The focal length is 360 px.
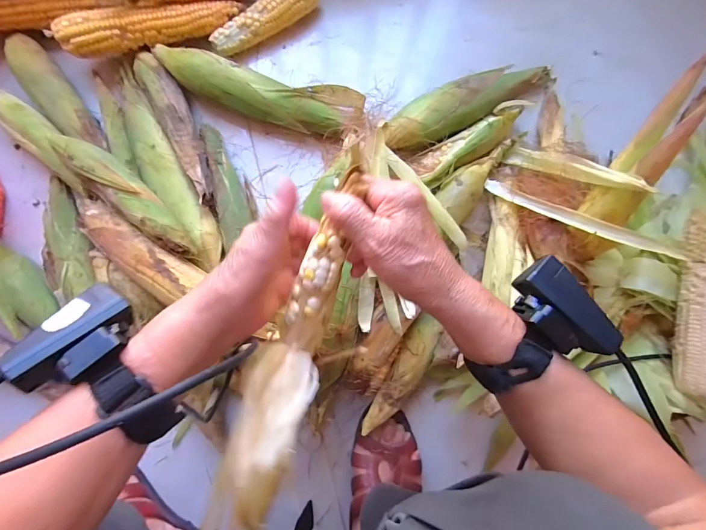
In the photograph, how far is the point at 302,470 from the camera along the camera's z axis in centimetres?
47.5

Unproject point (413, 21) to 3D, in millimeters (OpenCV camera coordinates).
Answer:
(157, -628, 919)

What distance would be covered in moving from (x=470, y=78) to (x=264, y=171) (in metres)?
0.293

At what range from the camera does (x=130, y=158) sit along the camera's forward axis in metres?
0.437

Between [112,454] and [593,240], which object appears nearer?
[112,454]

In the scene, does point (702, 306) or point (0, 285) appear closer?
point (702, 306)

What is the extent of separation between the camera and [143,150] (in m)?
0.427

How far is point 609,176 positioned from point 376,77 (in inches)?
33.25

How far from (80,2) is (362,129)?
0.379 metres

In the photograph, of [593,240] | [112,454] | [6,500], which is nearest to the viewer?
[6,500]

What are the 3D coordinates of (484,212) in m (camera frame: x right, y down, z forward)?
(0.173, -0.069, 0.468)

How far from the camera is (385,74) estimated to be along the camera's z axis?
3.378 feet

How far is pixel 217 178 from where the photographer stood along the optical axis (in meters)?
0.441

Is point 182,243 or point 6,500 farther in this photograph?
point 182,243

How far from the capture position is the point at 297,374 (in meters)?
0.285

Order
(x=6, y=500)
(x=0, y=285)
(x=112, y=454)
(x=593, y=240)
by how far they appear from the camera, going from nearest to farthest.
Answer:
(x=6, y=500) → (x=112, y=454) → (x=593, y=240) → (x=0, y=285)

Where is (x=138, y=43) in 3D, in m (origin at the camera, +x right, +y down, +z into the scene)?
(-0.265, -0.273, 0.439)

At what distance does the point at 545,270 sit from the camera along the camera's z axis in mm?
239

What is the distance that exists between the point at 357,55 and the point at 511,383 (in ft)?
3.308

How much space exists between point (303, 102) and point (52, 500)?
42.4 centimetres

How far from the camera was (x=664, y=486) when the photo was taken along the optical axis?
0.672 feet

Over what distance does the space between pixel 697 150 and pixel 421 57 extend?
714 mm

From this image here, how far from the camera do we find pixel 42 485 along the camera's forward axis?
17.7 cm
